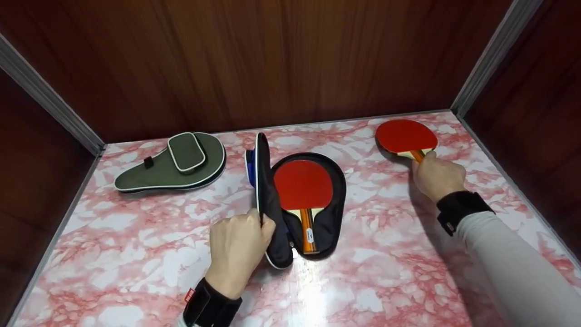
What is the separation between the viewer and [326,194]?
580 mm

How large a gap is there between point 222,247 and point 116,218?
378mm

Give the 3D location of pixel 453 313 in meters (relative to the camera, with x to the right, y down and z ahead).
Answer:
(0.305, 0.268, 0.434)

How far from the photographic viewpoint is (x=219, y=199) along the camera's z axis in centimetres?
60.8

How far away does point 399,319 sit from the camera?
17.02 inches

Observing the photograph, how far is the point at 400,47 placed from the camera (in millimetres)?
641

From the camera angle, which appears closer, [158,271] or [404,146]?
[158,271]

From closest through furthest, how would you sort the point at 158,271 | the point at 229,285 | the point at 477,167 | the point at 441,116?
1. the point at 229,285
2. the point at 158,271
3. the point at 477,167
4. the point at 441,116

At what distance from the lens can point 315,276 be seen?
48.4cm

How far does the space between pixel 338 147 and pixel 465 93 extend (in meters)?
0.447

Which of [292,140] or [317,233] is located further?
[292,140]

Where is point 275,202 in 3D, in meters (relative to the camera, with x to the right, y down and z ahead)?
(-0.023, 0.078, 0.506)

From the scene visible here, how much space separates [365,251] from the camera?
1.672ft

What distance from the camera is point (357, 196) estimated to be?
1.943 feet

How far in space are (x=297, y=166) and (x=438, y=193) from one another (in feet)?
1.054

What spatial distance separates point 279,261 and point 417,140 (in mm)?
478

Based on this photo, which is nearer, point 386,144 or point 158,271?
point 158,271

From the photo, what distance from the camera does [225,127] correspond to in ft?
2.557

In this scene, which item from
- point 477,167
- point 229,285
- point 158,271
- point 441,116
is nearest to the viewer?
point 229,285

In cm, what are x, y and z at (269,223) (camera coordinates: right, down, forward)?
(-3.1, 10.6, 43.7)

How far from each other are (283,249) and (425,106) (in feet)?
2.183

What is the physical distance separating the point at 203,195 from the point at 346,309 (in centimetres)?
41.7

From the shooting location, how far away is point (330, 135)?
0.729 metres
